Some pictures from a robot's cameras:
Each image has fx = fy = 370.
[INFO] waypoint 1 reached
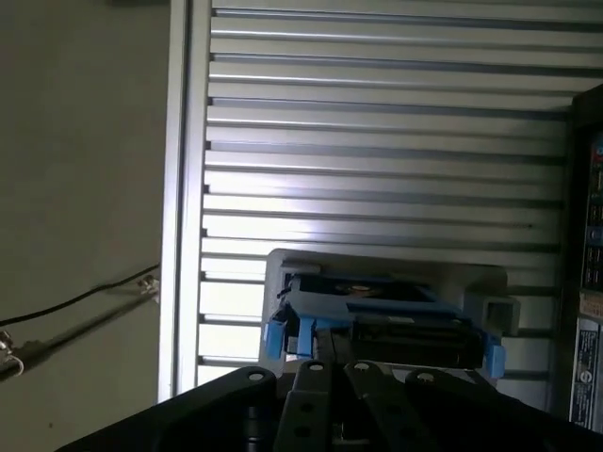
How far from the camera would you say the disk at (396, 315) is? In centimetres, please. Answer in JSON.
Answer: {"estimate_cm": 20.7}
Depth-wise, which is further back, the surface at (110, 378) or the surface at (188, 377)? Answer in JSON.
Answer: {"estimate": "surface at (110, 378)"}
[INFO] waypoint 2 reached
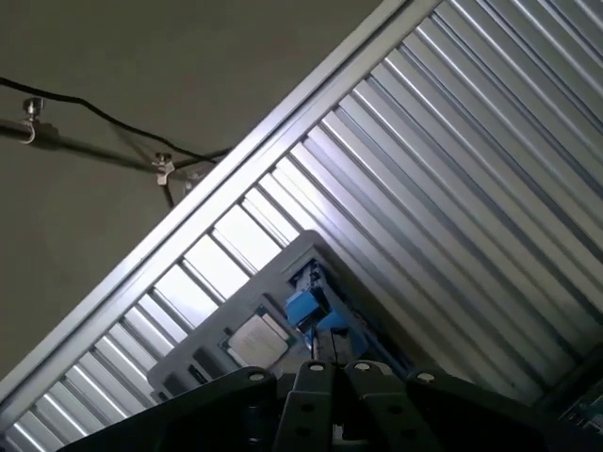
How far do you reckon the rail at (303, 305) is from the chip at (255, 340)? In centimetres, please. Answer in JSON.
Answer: {"estimate_cm": 15.9}
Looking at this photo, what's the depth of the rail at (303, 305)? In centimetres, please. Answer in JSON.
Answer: {"estimate_cm": 17.7}
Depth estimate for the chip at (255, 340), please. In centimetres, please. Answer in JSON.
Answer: {"estimate_cm": 31.9}
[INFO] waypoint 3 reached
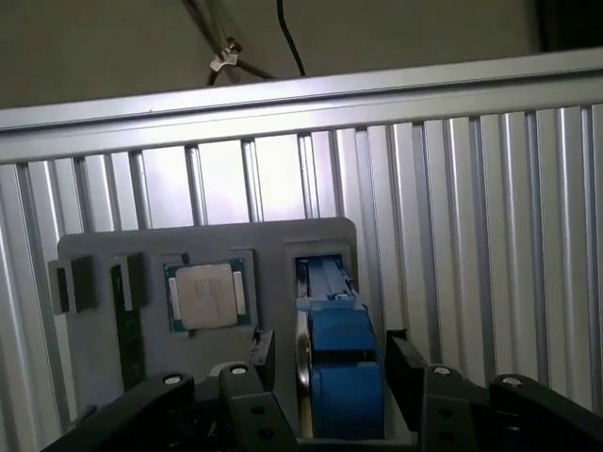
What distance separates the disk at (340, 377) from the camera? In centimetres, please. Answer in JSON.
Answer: {"estimate_cm": 10.2}
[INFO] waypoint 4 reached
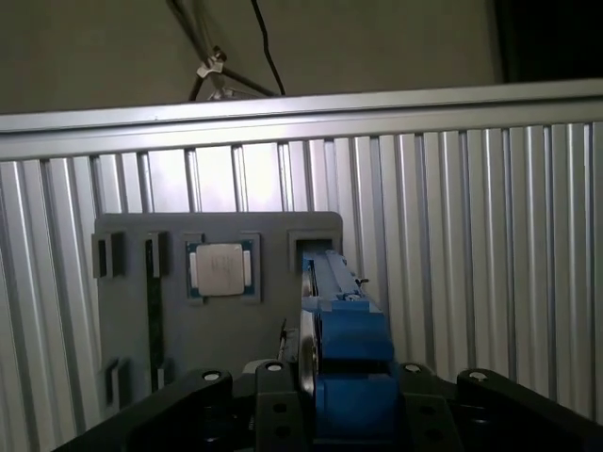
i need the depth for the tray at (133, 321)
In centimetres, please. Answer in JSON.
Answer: {"estimate_cm": 30.9}
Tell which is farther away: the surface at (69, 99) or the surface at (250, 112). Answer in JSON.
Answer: {"estimate": "surface at (69, 99)"}
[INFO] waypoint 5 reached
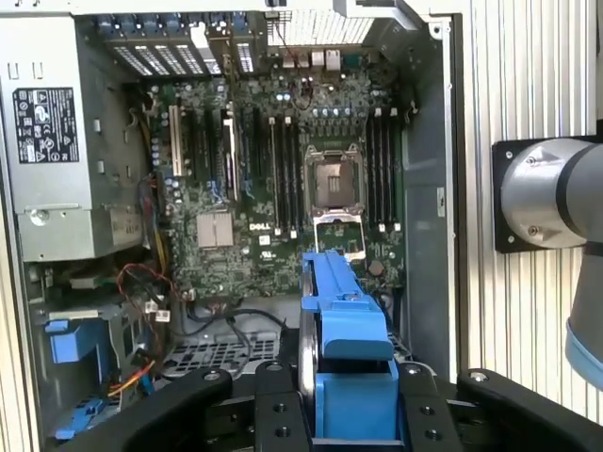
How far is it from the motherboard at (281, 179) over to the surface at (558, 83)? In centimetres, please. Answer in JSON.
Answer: {"estimate_cm": 41.9}
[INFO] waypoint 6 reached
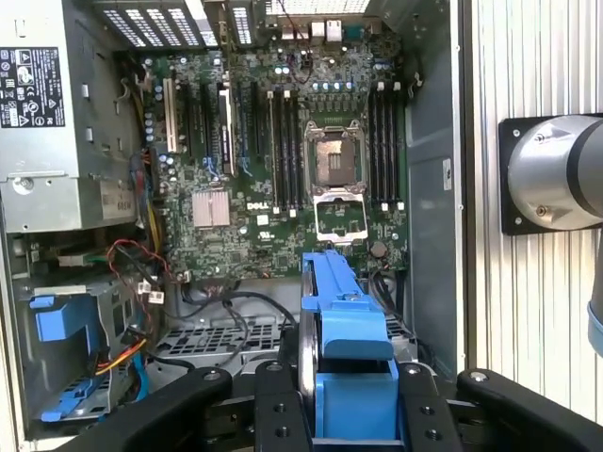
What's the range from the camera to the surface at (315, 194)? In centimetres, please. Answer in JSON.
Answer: {"estimate_cm": 46.1}
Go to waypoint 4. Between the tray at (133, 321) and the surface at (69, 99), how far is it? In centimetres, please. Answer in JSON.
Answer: {"estimate_cm": 99.0}
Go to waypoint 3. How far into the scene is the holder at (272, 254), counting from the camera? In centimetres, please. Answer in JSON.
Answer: {"estimate_cm": 25.4}
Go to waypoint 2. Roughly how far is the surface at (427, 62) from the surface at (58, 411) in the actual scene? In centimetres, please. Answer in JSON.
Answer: {"estimate_cm": 47.3}
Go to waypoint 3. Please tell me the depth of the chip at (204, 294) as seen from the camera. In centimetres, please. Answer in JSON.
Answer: {"estimate_cm": 24.3}
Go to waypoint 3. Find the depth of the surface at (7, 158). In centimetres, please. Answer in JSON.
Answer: {"estimate_cm": 25.5}
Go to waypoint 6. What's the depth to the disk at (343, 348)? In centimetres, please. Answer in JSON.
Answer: {"estimate_cm": 9.7}
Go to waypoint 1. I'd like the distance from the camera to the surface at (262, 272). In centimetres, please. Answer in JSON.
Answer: {"estimate_cm": 33.9}
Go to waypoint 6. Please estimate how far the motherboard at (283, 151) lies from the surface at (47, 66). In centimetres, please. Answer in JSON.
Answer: {"estimate_cm": 24.6}
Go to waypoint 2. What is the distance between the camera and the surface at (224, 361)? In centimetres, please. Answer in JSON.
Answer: {"estimate_cm": 32.9}
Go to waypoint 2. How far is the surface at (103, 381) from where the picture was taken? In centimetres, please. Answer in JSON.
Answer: {"estimate_cm": 34.4}
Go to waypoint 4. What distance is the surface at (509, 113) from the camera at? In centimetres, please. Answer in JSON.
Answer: {"estimate_cm": 33.0}
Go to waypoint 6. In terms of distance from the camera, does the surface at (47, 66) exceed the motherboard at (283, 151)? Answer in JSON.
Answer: {"estimate": false}
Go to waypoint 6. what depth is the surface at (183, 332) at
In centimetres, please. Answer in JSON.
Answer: {"estimate_cm": 46.3}
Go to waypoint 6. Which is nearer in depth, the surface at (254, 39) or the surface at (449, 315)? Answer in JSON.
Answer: {"estimate": "surface at (449, 315)"}
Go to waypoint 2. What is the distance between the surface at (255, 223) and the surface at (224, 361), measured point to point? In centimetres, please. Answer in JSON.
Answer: {"estimate_cm": 12.7}
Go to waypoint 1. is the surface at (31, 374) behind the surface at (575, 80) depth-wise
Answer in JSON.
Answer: {"estimate": true}
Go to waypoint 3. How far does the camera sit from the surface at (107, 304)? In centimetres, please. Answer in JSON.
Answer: {"estimate_cm": 25.5}
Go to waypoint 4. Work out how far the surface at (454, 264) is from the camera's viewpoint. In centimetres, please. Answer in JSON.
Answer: {"estimate_cm": 33.6}
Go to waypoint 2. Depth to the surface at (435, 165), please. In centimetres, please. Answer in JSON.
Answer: {"estimate_cm": 33.5}
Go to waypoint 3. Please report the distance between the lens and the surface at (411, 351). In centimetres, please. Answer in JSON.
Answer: {"estimate_cm": 12.1}
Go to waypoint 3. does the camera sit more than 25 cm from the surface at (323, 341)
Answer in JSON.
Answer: {"estimate": false}
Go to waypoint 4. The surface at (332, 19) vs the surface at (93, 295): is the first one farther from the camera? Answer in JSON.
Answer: {"estimate": true}
